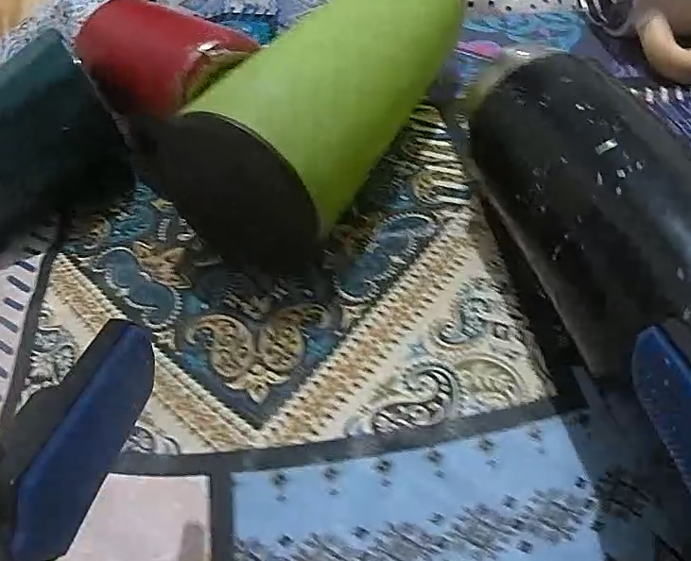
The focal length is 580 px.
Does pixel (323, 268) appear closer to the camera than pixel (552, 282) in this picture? no
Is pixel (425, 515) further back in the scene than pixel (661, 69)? no
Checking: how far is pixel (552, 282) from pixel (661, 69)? about 19.1 cm
